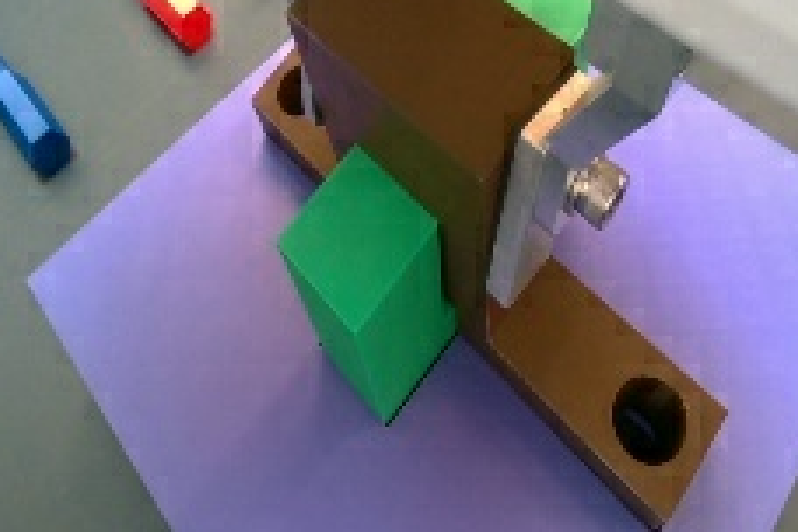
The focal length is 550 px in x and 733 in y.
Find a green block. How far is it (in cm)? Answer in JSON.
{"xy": [362, 257], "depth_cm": 13.8}
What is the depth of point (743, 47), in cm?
5.8
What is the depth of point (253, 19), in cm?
34.4
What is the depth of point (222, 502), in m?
0.17
